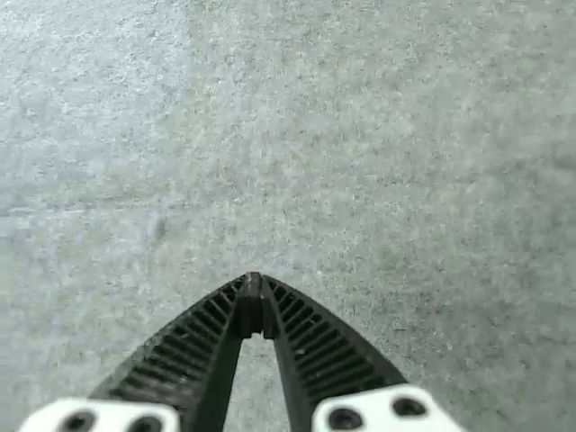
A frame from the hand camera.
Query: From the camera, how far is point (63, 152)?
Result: 11.1 inches
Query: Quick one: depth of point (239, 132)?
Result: 10.3 inches
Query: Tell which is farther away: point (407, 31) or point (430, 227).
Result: point (407, 31)
